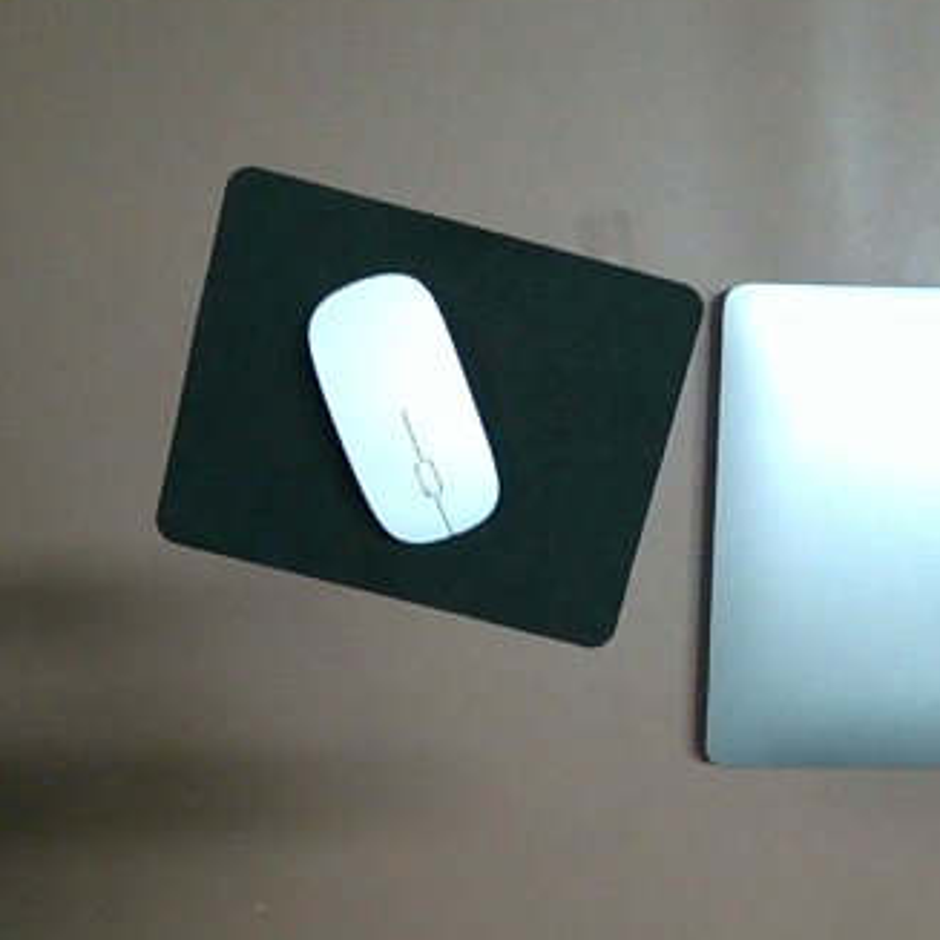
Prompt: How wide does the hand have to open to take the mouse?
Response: 57 millimetres

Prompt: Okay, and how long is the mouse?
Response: 113 millimetres

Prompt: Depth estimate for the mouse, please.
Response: 456 millimetres

